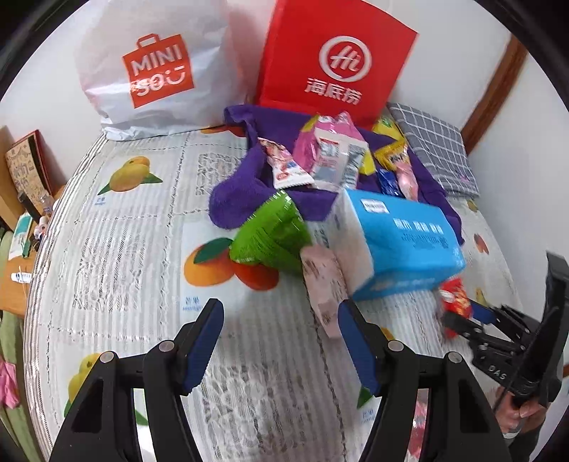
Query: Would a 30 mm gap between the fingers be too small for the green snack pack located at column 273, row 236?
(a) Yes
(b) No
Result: a
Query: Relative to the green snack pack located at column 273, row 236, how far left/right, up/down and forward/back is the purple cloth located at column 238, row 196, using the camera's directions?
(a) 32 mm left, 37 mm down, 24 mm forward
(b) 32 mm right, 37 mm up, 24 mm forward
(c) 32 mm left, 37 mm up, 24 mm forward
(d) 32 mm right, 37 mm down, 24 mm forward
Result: c
